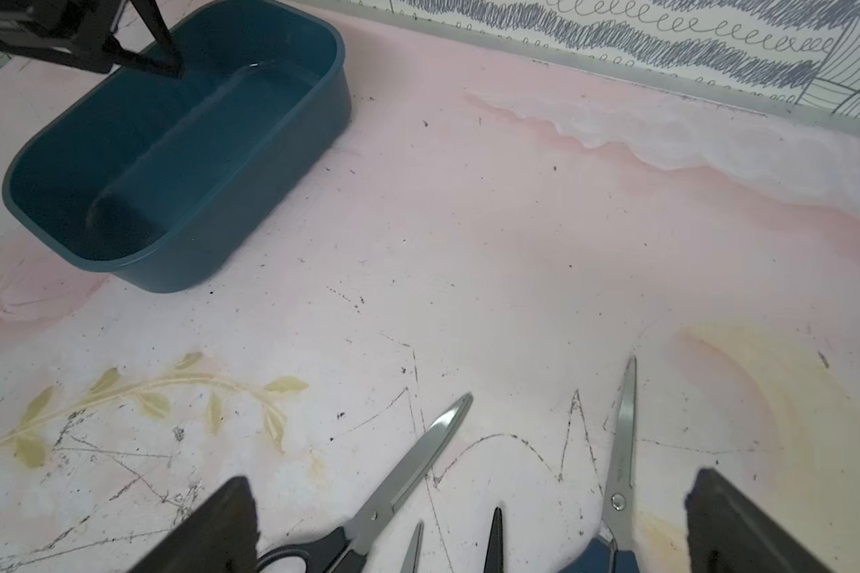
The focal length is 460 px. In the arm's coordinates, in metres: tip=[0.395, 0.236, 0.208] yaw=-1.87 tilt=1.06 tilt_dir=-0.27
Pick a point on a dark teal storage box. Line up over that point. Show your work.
Dark teal storage box: at (143, 184)
Going straight down, the gripper lands at: (486, 541)
Error right in the image ≈ -0.299 m
Error up in the image ≈ 0.248 m
Image right, in the arm's axes = (cos(yaw), sin(yaw)) = (cos(-1.87), sin(-1.87)) = (-0.295, -0.956)
Image up, in the arm's axes = (-sin(yaw), cos(yaw)) = (0.956, -0.295)
Move = error right · image right + error up · image up = -0.299 · (-0.295, -0.956) + 0.248 · (0.956, -0.295) = (0.325, 0.213) m
Target = tip + move = (0.395, 0.236) + (0.325, 0.213) = (0.720, 0.449) m
Distance to move = √(0.325² + 0.213²) = 0.389 m
Lined up already (within 0.02 m)? 0.389 ≥ 0.02, so no
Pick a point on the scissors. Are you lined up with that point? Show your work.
Scissors: at (606, 569)
Going straight down, the gripper lands at: (486, 541)
Error right in the image ≈ 0.062 m
Error up in the image ≈ -0.011 m
Image right, in the arm's axes = (cos(yaw), sin(yaw)) = (cos(-1.87), sin(-1.87)) = (-0.295, -0.956)
Image up, in the arm's axes = (-sin(yaw), cos(yaw)) = (0.956, -0.295)
Move = error right · image right + error up · image up = 0.062 · (-0.295, -0.956) + (-0.011) · (0.956, -0.295) = (-0.029, -0.056) m
Target = tip + move = (0.395, 0.236) + (-0.029, -0.056) = (0.366, 0.180) m
Distance to move = √((-0.029)² + (-0.056)²) = 0.063 m
Lined up (within 0.02 m)? 0.063 ≥ 0.02, so no
